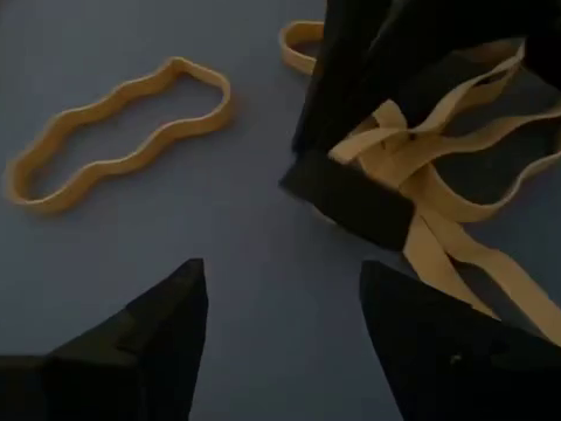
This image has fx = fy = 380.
camera range to point (x=130, y=328): 64 mm
camera range to point (x=139, y=57): 265 mm
camera range to point (x=355, y=333): 178 mm
camera range to point (x=300, y=236): 199 mm
camera range to point (x=249, y=256): 197 mm
camera range to point (x=305, y=270): 192 mm
